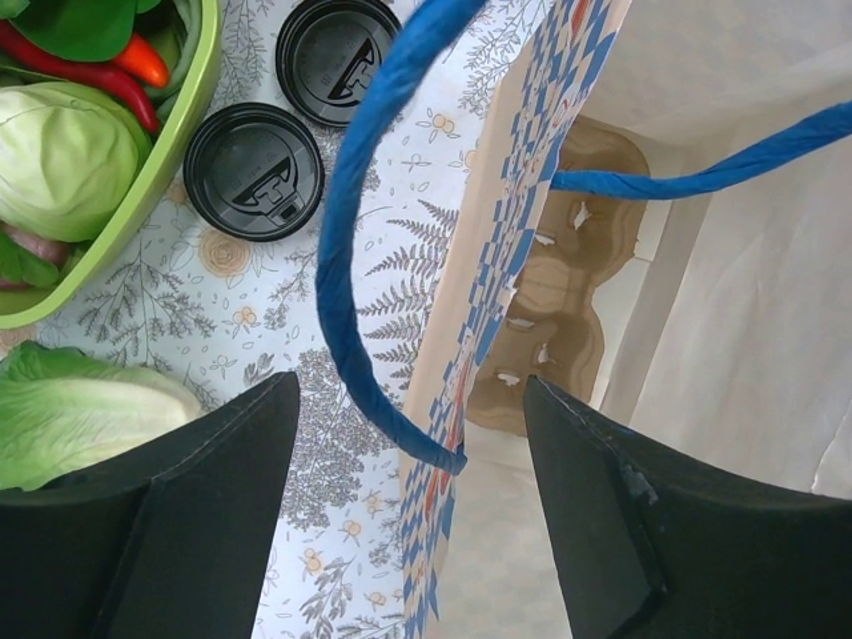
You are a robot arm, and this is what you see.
Sideways distance, fingertips to the lettuce at [75, 412]?
a) left: 218 mm
b) right: 218 mm
=> a)
What is the remaining forward travel for the fingers to reach the lettuce at [75, 412]?
a) 58 mm
b) 86 mm
=> b)
